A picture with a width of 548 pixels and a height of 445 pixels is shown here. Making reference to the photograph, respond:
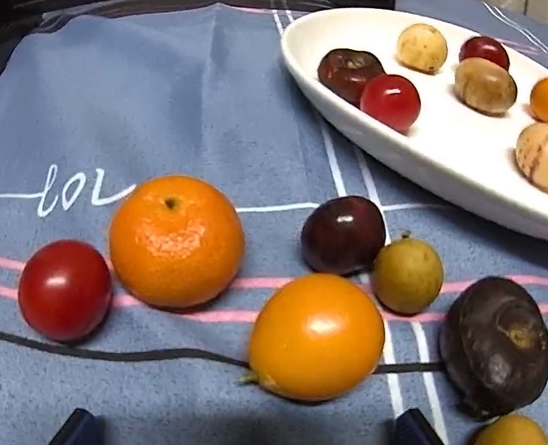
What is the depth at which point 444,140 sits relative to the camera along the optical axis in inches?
8.70

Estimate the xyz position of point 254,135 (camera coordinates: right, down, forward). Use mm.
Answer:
(-9, -42, 199)

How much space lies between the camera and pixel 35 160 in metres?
0.182

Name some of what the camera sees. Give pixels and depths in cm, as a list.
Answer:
- dark wrinkled fruit (495,345): 11.2 cm
- orange fruit (315,336): 10.4 cm
- red tomato (65,290): 11.2 cm
- mandarin (175,250): 12.1 cm
- plate (450,166): 14.7 cm

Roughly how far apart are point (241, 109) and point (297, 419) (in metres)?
0.155

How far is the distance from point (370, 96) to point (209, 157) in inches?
3.34

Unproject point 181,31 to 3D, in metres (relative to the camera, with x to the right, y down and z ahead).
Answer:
(-0.067, -0.150, 0.294)

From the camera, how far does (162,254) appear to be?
0.120m

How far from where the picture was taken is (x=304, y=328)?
0.105 metres

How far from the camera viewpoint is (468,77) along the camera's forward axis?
0.811 feet

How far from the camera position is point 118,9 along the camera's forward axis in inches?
13.51

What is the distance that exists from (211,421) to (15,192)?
0.453 feet

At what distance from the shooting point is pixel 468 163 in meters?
0.207

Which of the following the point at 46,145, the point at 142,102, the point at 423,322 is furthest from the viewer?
the point at 142,102

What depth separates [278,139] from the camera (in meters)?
0.197

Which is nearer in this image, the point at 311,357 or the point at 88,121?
the point at 311,357

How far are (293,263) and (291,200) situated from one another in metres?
0.033

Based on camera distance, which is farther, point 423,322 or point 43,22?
point 43,22
